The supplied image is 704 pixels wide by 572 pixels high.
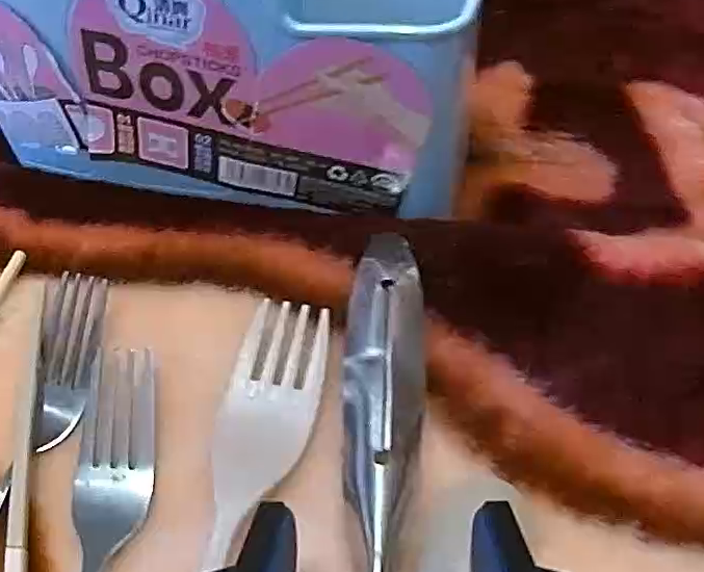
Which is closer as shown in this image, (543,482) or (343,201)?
(543,482)

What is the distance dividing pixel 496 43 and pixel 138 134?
0.156 metres

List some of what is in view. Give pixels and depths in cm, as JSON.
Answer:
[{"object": "white plastic fork", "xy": [263, 417], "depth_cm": 16.5}, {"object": "light blue utensil box", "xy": [222, 22], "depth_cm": 15.8}]

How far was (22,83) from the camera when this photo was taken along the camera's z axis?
0.198 meters

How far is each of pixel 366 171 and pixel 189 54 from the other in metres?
0.064

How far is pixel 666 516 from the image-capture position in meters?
0.141

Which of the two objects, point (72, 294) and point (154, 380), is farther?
point (72, 294)

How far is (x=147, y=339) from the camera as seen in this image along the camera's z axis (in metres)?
0.183

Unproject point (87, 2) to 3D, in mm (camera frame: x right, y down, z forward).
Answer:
(-76, -83, 160)

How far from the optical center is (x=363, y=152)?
0.189 meters

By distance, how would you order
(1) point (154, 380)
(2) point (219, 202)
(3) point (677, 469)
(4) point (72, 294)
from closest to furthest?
(3) point (677, 469) < (1) point (154, 380) < (4) point (72, 294) < (2) point (219, 202)

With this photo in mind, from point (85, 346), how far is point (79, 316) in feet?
0.041

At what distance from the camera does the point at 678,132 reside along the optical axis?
0.719 ft

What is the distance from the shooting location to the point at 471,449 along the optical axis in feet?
0.513

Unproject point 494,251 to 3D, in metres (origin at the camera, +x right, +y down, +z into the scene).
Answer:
(0.043, -0.011, 0.191)

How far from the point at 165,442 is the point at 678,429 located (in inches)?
5.51

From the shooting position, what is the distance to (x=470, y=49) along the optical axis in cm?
18.2

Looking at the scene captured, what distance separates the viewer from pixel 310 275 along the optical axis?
0.631ft
